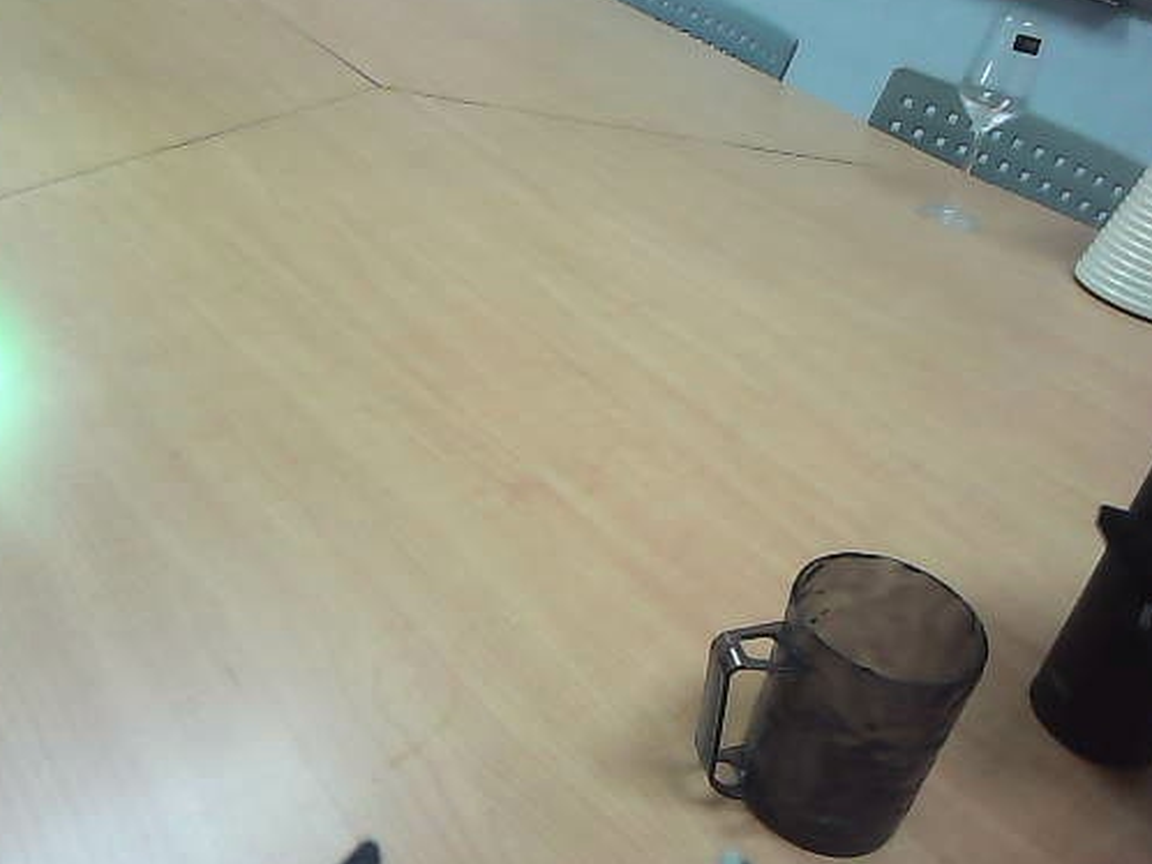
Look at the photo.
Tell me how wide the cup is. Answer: My estimate is 9.2 centimeters.
